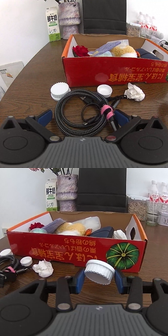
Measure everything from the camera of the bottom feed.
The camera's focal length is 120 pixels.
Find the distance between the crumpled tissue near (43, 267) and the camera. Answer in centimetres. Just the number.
20.6
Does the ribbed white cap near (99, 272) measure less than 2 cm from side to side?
Nope
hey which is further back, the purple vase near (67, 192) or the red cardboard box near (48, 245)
purple vase
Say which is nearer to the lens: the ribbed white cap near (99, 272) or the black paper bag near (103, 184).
ribbed white cap
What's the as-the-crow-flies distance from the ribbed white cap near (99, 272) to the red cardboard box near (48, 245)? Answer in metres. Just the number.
0.145
